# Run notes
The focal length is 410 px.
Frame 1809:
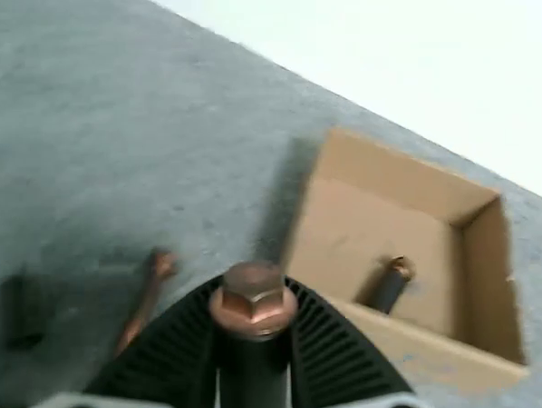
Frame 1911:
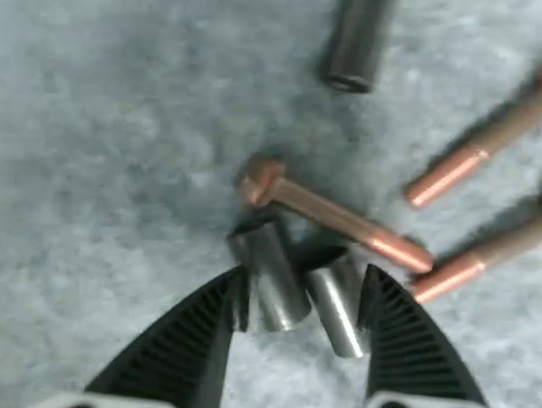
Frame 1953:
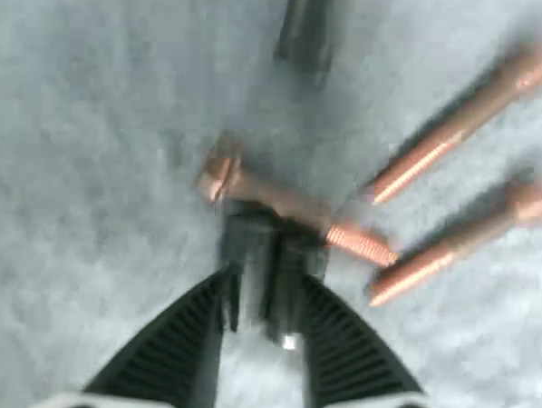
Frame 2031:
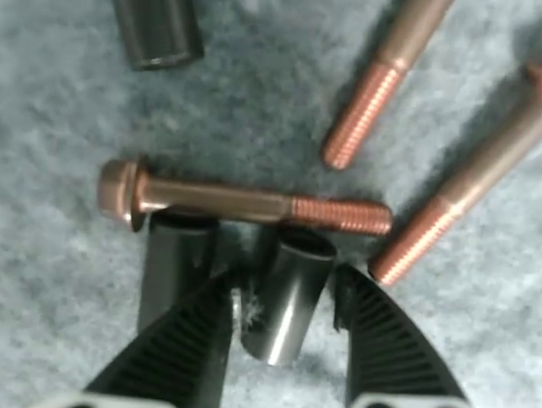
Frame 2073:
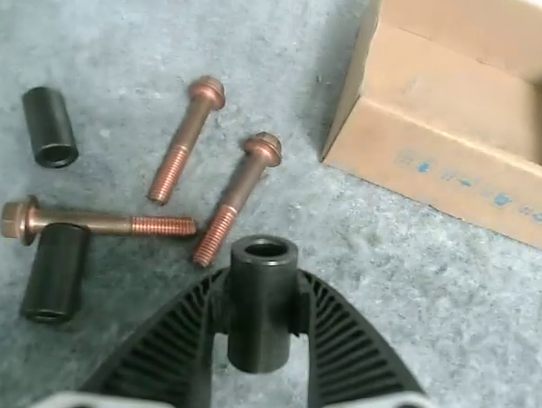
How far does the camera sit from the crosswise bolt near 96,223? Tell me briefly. 17.0 centimeters or so.
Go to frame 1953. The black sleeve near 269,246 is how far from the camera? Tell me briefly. The depth is 12.3 centimeters.
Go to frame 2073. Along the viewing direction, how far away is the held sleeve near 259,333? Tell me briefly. It's roughly 11.6 centimeters from the lens.
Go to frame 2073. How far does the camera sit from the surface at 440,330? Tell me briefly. Approximately 18.8 centimeters.
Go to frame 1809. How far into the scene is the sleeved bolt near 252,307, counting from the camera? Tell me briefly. Depth: 9.9 centimeters.
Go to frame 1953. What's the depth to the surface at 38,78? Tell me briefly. That's 12.4 centimeters.
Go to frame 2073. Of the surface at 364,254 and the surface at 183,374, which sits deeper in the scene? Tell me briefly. The more distant is the surface at 364,254.
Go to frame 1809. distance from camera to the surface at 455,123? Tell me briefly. About 41.5 centimeters.
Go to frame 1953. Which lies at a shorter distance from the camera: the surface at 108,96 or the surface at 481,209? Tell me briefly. The surface at 108,96 is nearer the lens.
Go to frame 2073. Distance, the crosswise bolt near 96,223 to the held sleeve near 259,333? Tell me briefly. 9.2 centimeters
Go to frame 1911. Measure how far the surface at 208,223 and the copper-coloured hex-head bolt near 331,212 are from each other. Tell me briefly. Roughly 4.0 centimeters.
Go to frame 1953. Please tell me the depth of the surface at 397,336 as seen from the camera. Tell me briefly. 15.3 centimeters or so.
